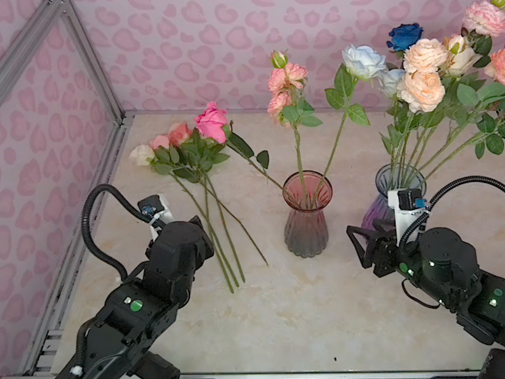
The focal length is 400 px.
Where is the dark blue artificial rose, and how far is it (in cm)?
(401, 37), 76.1 cm
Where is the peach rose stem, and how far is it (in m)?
(422, 90), 0.666 m
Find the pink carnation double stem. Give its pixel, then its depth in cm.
(481, 20), 67.6 cm
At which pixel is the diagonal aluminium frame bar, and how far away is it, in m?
(46, 13), 0.886 m
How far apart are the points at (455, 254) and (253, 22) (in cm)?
75.2
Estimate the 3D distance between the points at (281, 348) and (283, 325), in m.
0.04
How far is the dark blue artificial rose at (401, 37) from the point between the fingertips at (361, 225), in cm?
36.0
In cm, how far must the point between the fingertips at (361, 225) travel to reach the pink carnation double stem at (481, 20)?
41.1
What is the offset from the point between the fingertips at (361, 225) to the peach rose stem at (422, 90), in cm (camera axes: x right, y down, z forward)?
8.6, -23.9, -8.2
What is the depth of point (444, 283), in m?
0.57
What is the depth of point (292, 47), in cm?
109.9
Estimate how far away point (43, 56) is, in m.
0.93
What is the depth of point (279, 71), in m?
0.72
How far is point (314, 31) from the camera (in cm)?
106.5
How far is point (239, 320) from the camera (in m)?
0.85
